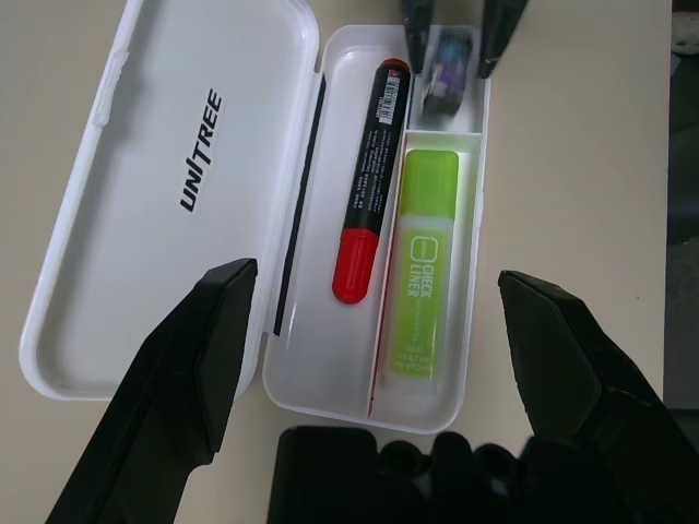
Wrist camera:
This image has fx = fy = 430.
Tip to tip, the red marker measures about 12 centimetres.
Of the lime-green highlighter and the white pencil case, the one nearer the lens is the white pencil case.
